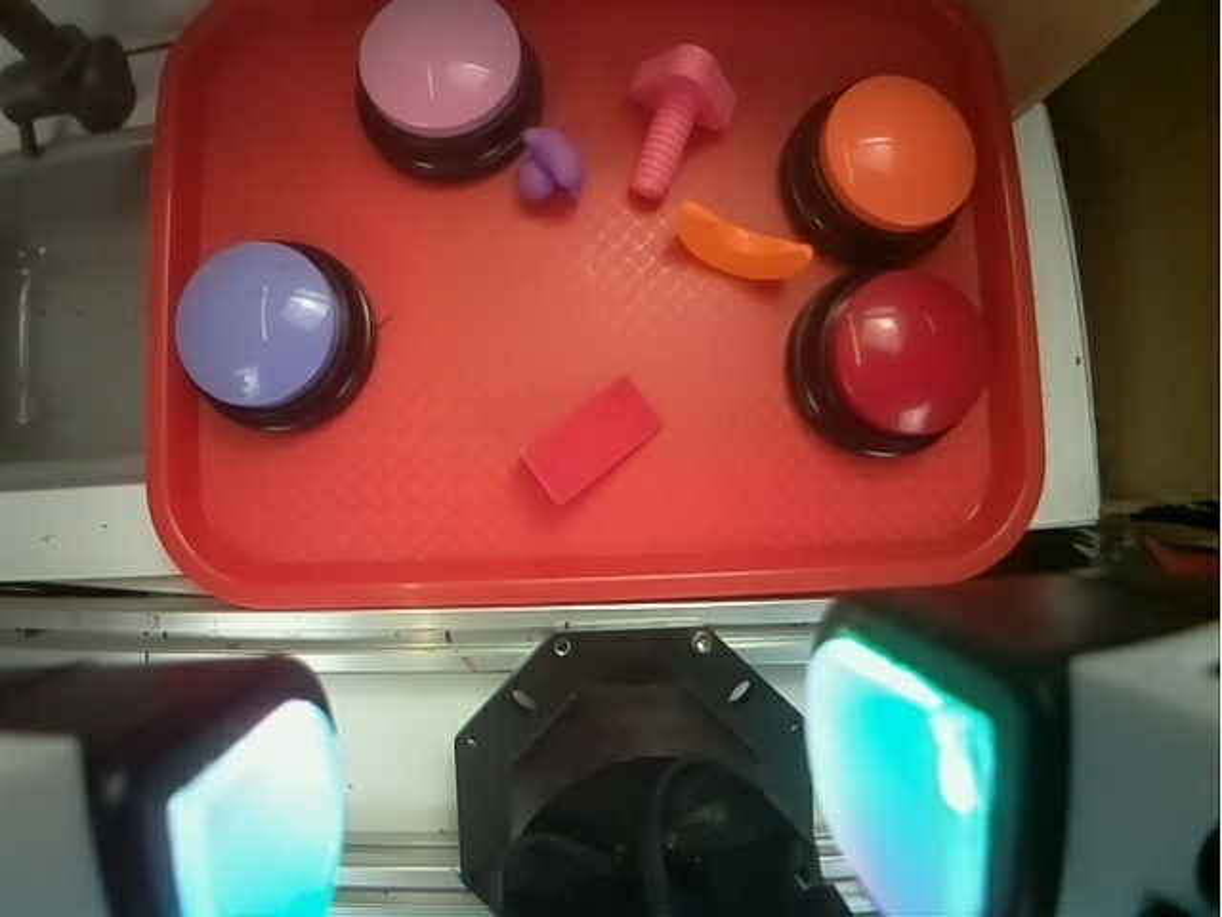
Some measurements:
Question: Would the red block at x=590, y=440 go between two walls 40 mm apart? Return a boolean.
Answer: True

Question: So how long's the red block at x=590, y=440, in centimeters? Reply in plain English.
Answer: The maximum extent of the red block at x=590, y=440 is roughly 6.2 cm.

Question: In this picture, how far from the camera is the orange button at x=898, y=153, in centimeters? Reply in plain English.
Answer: The distance from the camera to the orange button at x=898, y=153 is 26.0 cm.

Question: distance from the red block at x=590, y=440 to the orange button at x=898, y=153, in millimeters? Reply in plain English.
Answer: From the red block at x=590, y=440 to the orange button at x=898, y=153 it is 181 mm.

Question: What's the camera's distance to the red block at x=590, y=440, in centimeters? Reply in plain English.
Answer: The red block at x=590, y=440 lies at roughly 28.0 cm from the camera.

